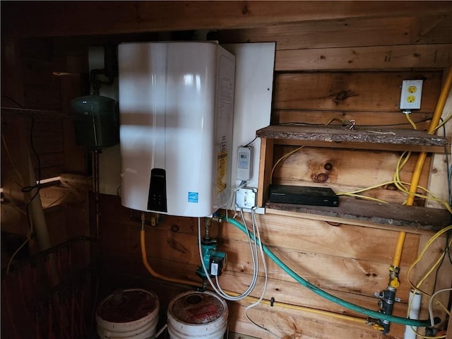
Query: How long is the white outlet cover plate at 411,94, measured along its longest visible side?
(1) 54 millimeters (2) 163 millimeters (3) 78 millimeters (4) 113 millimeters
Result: 4
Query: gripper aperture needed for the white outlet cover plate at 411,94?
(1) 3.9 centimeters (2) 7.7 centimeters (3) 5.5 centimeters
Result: 2
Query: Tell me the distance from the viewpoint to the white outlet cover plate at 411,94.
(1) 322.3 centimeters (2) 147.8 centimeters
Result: 2
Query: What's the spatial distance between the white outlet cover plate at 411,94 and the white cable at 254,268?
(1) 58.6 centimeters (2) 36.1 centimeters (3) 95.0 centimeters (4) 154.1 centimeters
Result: 3
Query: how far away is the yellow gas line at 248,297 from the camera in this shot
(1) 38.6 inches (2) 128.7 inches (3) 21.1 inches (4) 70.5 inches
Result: 4
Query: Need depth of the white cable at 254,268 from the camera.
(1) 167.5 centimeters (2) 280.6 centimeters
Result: 1
